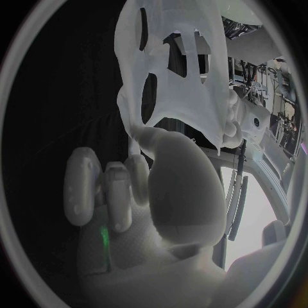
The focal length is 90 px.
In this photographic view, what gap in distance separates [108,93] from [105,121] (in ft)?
0.397

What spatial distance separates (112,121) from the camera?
43.6 centimetres

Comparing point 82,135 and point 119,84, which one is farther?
point 119,84

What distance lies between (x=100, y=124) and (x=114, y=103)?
0.423 ft

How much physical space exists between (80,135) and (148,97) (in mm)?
603

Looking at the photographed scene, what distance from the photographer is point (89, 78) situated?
0.901 feet

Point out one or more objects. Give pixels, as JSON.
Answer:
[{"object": "mask", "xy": [186, 71]}]

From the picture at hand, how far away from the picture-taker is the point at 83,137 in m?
0.311

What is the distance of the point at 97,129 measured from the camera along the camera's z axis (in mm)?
369

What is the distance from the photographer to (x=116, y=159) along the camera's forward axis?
1.661 feet

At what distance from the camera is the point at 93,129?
0.348 metres

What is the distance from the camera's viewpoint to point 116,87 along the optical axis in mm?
412

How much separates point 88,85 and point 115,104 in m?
0.177

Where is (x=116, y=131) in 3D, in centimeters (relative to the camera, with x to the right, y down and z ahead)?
(-20.3, -10.6, 47.7)

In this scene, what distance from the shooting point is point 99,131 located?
1.236ft

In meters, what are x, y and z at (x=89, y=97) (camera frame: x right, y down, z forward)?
(-0.281, -0.207, 0.303)
